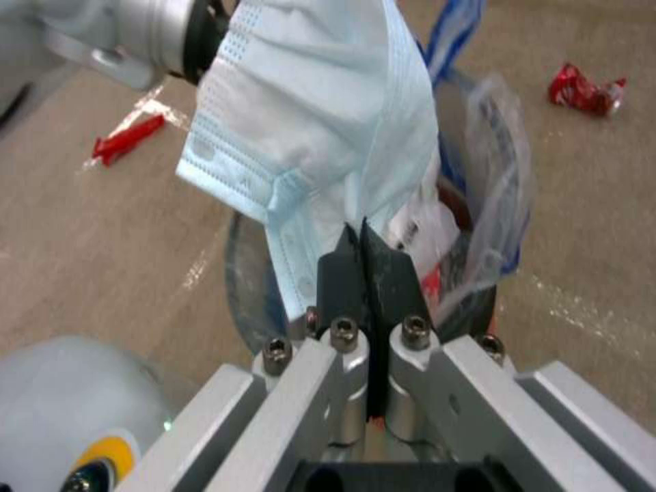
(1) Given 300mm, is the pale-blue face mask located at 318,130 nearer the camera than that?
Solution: yes
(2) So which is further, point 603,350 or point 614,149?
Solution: point 614,149
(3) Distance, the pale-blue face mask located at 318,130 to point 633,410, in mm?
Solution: 553
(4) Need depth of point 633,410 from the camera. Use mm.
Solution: 442
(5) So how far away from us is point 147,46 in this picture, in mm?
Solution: 296
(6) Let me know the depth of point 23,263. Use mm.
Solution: 906
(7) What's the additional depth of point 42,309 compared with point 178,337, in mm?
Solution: 142
